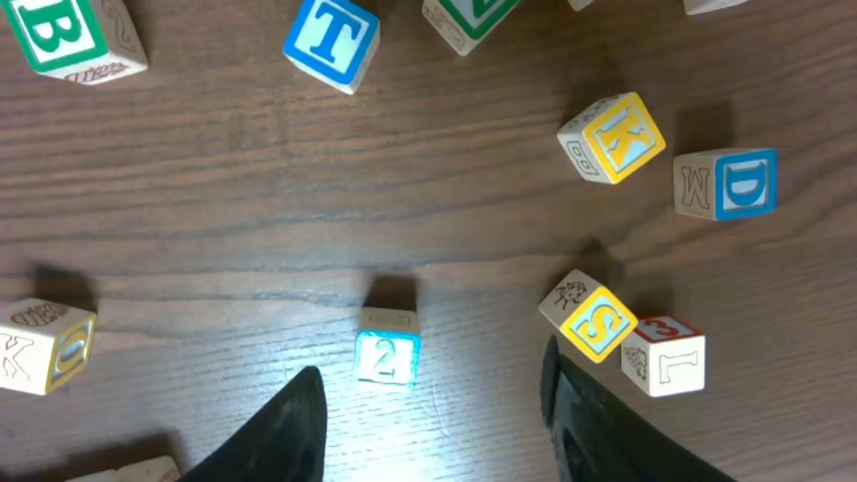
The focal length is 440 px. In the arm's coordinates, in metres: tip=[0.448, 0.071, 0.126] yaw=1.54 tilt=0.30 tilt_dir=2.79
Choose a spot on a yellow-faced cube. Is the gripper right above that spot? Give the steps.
Yellow-faced cube: pixel (46, 328)
Where the gripper would land: (401, 269)
Gap right in the picture ≈ -0.156 m
Gap up in the picture ≈ -0.020 m
Picture right, in the arm's axes = (cos(yaw), sin(yaw)) = (cos(1.54), sin(1.54)) = (0.031, 1.000)
Picture up, in the arm's axes = (-sin(yaw), cos(yaw)) = (-1.000, 0.031)
Move = gap right * picture right + gap up * picture up = -0.156 * (0.031, 1.000) + (-0.020) * (-1.000, 0.031) = (0.015, -0.157) m
New position = tip + move = (0.448, 0.071) + (0.015, -0.157) = (0.463, -0.086) m
Distance to move = sqrt(0.015^2 + (-0.157)^2) = 0.158 m
Lined up (within 0.02 m)? 0.158 >= 0.02, so no
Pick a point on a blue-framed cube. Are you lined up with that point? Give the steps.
Blue-framed cube: pixel (725, 180)
Where the gripper would land: (401, 269)
Gap right in the picture ≈ 0.149 m
Gap up in the picture ≈ 0.048 m
Picture right, in the arm's axes = (cos(yaw), sin(yaw)) = (cos(1.54), sin(1.54)) = (0.031, 1.000)
Picture up, in the arm's axes = (-sin(yaw), cos(yaw)) = (-1.000, 0.031)
Move = gap right * picture right + gap up * picture up = 0.149 * (0.031, 1.000) + 0.048 * (-1.000, 0.031) = (-0.043, 0.150) m
New position = tip + move = (0.448, 0.071) + (-0.043, 0.150) = (0.405, 0.221) m
Distance to move = sqrt((-0.043)^2 + 0.150^2) = 0.156 m
Lined up (within 0.02 m)? 0.156 >= 0.02, so no
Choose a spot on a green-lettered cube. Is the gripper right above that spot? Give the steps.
Green-lettered cube: pixel (75, 34)
Where the gripper would land: (401, 269)
Gap right in the picture ≈ -0.123 m
Gap up in the picture ≈ 0.099 m
Picture right, in the arm's axes = (cos(yaw), sin(yaw)) = (cos(1.54), sin(1.54)) = (0.031, 1.000)
Picture up, in the arm's axes = (-sin(yaw), cos(yaw)) = (-1.000, 0.031)
Move = gap right * picture right + gap up * picture up = -0.123 * (0.031, 1.000) + 0.099 * (-1.000, 0.031) = (-0.103, -0.120) m
New position = tip + move = (0.448, 0.071) + (-0.103, -0.120) = (0.345, -0.049) m
Distance to move = sqrt((-0.103)^2 + (-0.120)^2) = 0.158 m
Lined up (within 0.02 m)? 0.158 >= 0.02, so no
